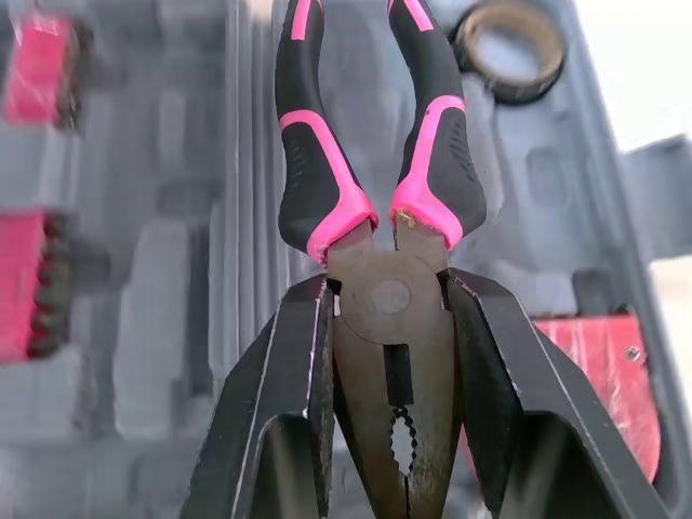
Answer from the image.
<question>I'm trying to figure out if the spot at pixel 114,460 or the tape roll at 508,49 is closer to the camera. Which?</question>
<answer>The spot at pixel 114,460</answer>
<question>Estimate depth: the spot at pixel 361,426.</question>
<answer>77 mm</answer>
<question>Between the tape roll at 508,49 and the spot at pixel 114,460, how far is it?</question>
<answer>191 mm</answer>
<question>depth of the spot at pixel 655,222</question>
<answer>133 mm</answer>
<question>Estimate the camera's range to the spot at pixel 119,416.</question>
<answer>125 mm</answer>
